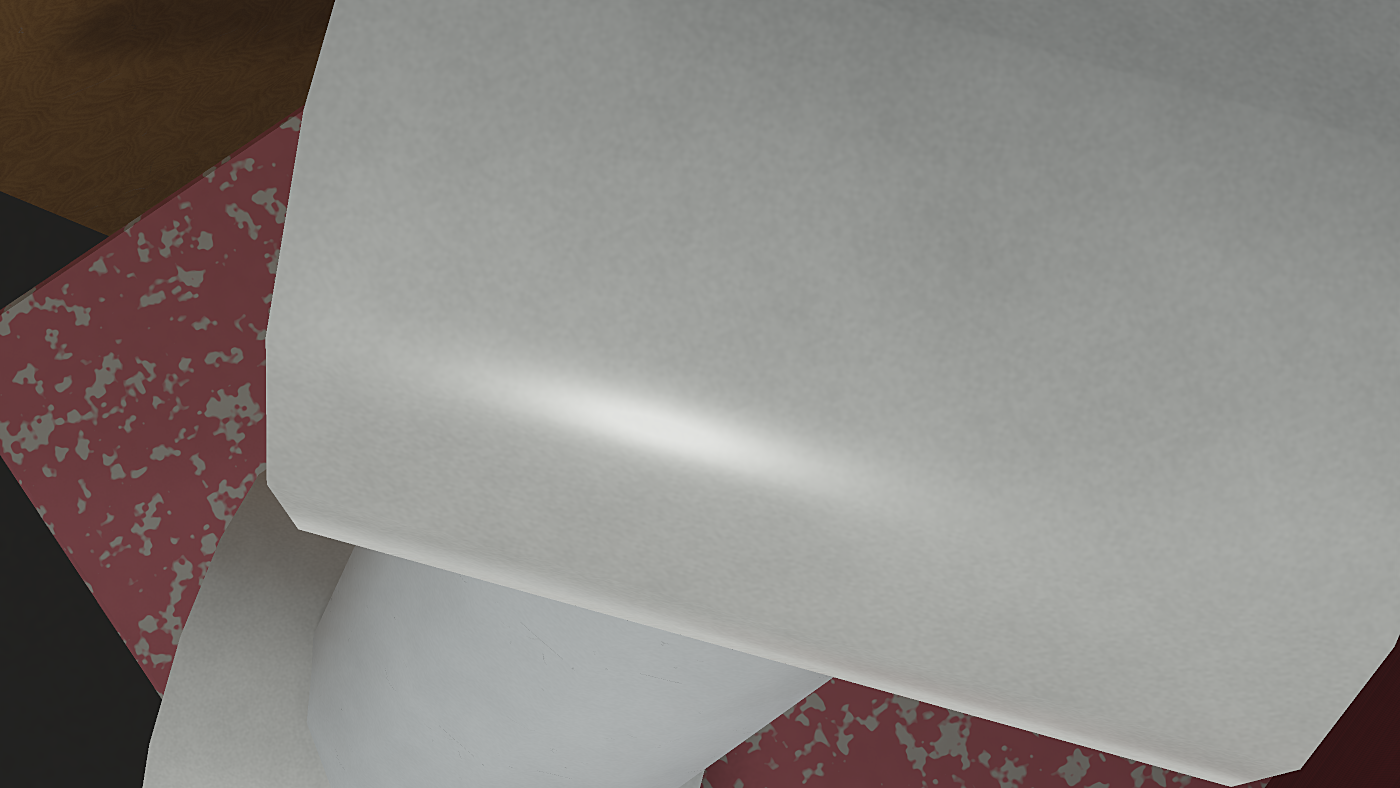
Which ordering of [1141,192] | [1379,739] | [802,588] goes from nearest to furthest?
[1141,192]
[802,588]
[1379,739]

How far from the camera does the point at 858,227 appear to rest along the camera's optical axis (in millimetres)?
183

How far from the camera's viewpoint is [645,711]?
11.32 inches

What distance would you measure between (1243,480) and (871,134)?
4.8 centimetres

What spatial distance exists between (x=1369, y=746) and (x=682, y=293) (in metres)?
0.438

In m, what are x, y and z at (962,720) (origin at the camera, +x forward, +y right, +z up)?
(0.620, 0.082, -0.103)

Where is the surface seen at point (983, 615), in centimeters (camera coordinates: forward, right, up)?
(20.0, 2.9, -2.2)

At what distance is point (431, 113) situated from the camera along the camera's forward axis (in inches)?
7.22

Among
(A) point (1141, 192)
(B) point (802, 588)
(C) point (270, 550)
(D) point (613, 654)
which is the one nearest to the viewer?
(A) point (1141, 192)

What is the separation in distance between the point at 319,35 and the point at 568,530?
81.0 centimetres

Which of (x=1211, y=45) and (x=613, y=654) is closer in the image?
(x=1211, y=45)

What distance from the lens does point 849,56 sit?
0.602 feet

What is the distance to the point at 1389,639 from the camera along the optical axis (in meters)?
0.190

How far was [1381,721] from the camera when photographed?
56.7 centimetres

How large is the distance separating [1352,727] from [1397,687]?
0.020 m

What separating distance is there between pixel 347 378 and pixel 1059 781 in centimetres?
46.6

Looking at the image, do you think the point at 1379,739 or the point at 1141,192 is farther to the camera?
the point at 1379,739

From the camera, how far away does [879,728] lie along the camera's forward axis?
24.43 inches

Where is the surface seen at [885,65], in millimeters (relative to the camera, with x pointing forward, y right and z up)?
(183, 17, 31)

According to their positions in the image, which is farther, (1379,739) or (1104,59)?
(1379,739)

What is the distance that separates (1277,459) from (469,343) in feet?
0.253

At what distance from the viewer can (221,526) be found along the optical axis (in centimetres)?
62.6

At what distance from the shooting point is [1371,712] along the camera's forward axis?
57.9 centimetres
